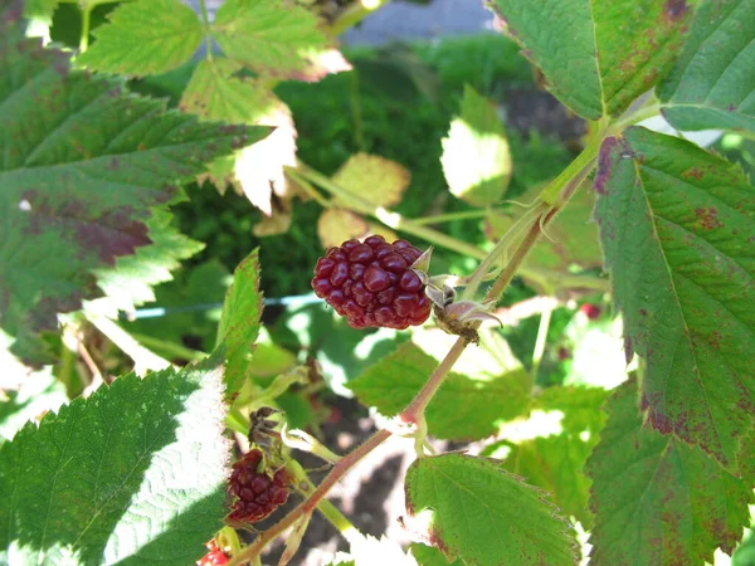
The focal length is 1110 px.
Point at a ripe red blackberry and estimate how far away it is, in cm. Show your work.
Position in the image: (373, 283)
Edges: (317, 264), (430, 305)
Apparent size = √((430 − 317)² + (305 − 264)²) = 120 px
Physical size ≈ 2.4 cm
Depth = focal length × physical size ÷ apparent size = 1110 × 2.4 ÷ 120 = 22.2 cm
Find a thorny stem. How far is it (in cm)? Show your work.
Position in the image: (459, 346)
Edges: (237, 565), (629, 116)
Apparent size = √((629 − 237)² + (565 − 116)²) = 596 px
Physical size ≈ 11.8 cm
Depth = focal length × physical size ÷ apparent size = 1110 × 11.8 ÷ 596 = 22.0 cm
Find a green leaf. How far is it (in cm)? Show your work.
Position in the image: (447, 401)
Edges: (350, 381), (526, 408)
Apparent size = √((526 − 350)² + (408 − 381)²) = 178 px
Physical size ≈ 4.6 cm
Depth = focal length × physical size ÷ apparent size = 1110 × 4.6 ÷ 178 = 28.7 cm
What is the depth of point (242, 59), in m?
0.298
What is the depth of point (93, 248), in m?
0.238
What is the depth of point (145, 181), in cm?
23.7
